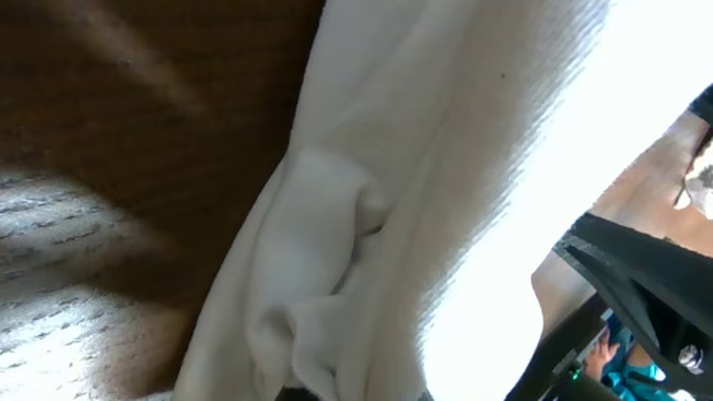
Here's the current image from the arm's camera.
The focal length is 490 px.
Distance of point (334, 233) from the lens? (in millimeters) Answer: Roughly 84 mm.
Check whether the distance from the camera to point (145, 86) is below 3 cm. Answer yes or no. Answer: no
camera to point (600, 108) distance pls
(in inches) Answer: It's about 2.6 in away.
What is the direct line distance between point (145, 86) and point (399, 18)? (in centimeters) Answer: 4.0 cm or so.
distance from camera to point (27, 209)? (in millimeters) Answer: 63 mm, roughly.
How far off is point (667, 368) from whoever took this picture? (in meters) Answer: Close to 0.149 m.
